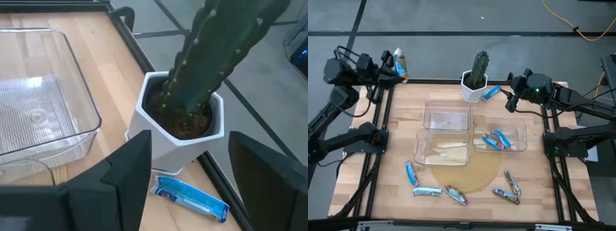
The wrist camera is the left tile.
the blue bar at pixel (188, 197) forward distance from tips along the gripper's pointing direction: 19.2 centimeters
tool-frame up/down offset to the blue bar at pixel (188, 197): down 20.7 centimeters
